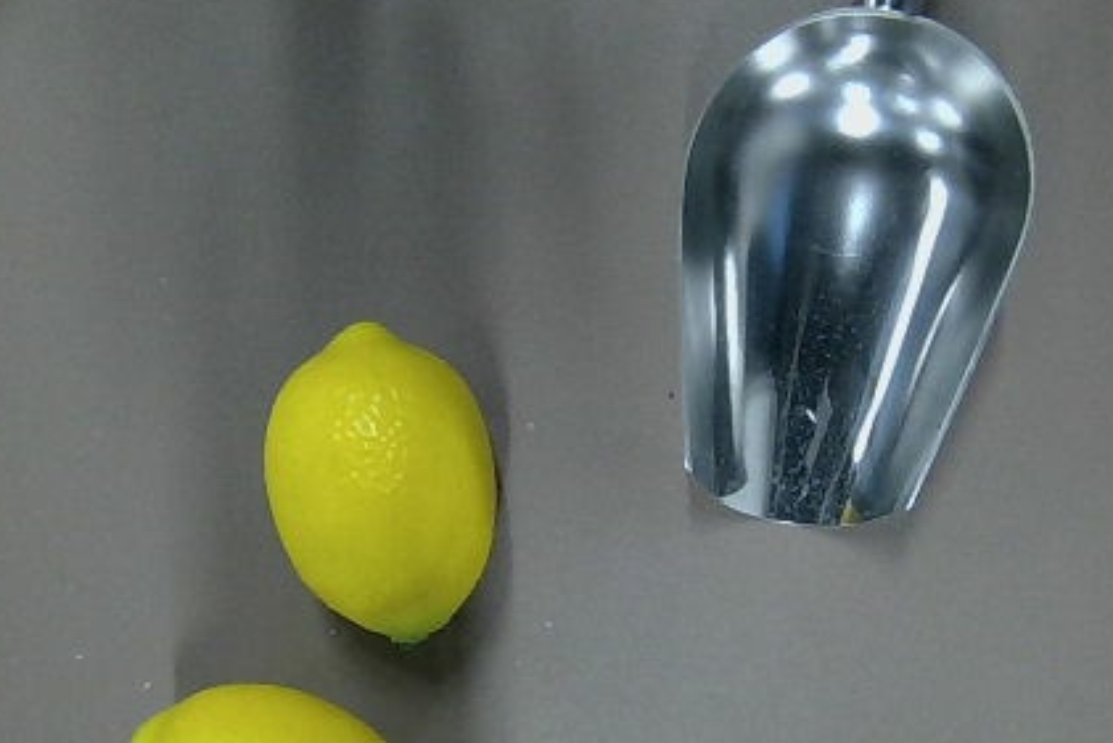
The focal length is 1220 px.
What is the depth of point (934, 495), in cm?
39.3
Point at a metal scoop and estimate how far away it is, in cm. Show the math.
Location: (860, 162)
Endpoints: (856, 6), (856, 522)
Apparent size = 522 − 6 = 516 px
True size ≈ 14.8 cm
Distance = focal length × true size ÷ apparent size = 1220 × 14.8 ÷ 516 = 35.0 cm
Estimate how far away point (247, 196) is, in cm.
39.0
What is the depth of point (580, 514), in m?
0.40
